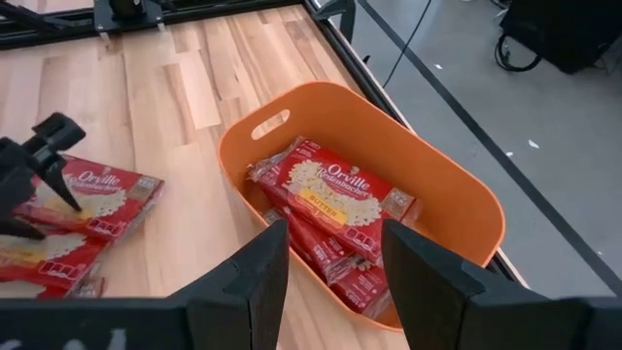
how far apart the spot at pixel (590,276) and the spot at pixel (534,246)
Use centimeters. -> About 24.4cm apart.
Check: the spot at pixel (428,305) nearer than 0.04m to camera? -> No
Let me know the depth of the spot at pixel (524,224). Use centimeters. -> 150.0cm, roughly.
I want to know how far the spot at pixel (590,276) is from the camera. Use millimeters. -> The depth is 1375mm.
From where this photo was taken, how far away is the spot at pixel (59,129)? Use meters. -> The depth is 0.324m.
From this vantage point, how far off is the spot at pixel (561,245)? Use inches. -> About 57.1in from the camera.
